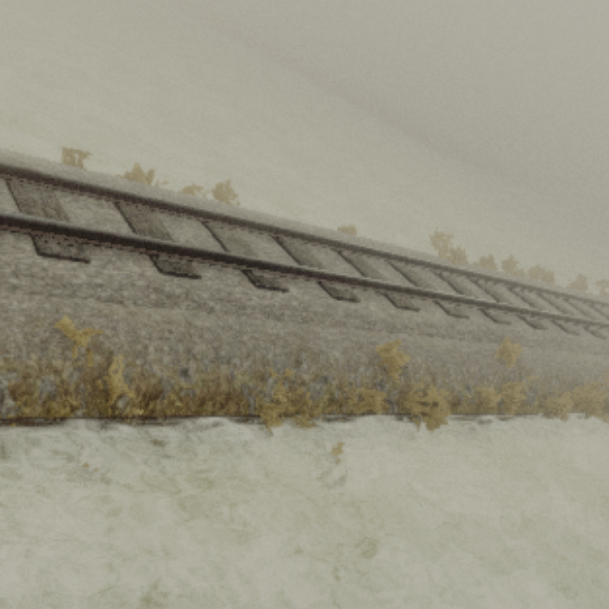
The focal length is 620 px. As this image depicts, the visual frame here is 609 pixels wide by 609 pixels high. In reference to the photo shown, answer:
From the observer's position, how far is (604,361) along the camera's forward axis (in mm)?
13689

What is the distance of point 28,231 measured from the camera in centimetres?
716

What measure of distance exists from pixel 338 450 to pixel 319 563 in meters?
1.30

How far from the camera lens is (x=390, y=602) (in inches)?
245

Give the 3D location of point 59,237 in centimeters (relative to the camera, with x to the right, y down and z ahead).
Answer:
(-280, -75, 735)

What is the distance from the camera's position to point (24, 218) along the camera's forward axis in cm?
707

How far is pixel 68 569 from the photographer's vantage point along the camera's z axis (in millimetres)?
5176

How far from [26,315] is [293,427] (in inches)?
128

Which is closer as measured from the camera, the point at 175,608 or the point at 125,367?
the point at 175,608

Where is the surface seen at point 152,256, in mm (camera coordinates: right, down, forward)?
(-1905, -581, 8005)

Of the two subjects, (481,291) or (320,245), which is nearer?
(320,245)

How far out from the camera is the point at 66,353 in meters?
6.04

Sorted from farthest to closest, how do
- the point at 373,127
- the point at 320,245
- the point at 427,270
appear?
1. the point at 373,127
2. the point at 427,270
3. the point at 320,245

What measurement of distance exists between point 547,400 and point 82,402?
8.37 meters

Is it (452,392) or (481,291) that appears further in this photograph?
(481,291)

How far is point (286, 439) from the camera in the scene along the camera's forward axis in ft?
24.7

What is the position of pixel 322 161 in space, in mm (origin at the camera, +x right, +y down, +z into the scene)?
(822, -5810, 25936)

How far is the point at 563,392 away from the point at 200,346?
7764 millimetres

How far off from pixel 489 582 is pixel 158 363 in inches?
181

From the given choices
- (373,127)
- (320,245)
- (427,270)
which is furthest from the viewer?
(373,127)

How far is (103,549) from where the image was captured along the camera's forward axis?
548 cm

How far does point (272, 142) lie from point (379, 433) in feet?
61.6

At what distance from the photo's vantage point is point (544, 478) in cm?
977
